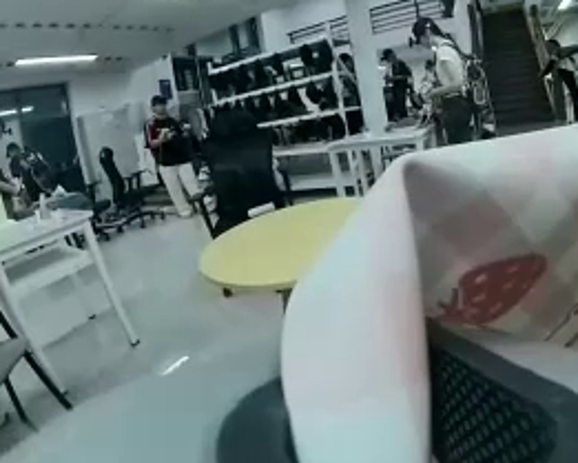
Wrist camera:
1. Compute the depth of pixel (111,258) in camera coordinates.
3.72 metres
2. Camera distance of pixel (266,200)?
2.48 metres
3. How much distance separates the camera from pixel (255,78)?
3.96 metres
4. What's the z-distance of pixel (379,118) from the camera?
3.71 metres
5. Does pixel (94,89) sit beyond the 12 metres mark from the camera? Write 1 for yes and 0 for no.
0
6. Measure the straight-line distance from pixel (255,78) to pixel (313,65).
0.88 metres
